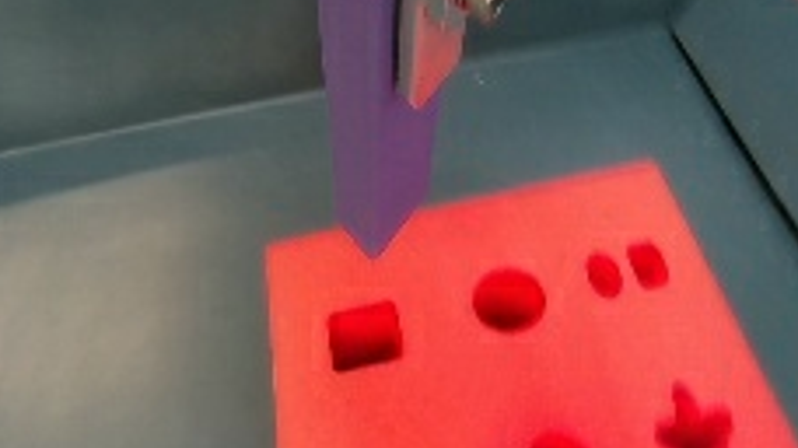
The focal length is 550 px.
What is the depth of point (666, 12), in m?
0.441
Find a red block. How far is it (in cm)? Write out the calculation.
Location: (551, 386)
Edge pixels: (274, 379), (764, 379)
Span in pixels = 764 - 274 = 490 px
True span ≈ 23.1 cm
Depth = focal length * true span / span in pixels = 550 * 23.1 / 490 = 25.9 cm
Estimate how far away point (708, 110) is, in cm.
40.3
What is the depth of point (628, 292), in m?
0.278
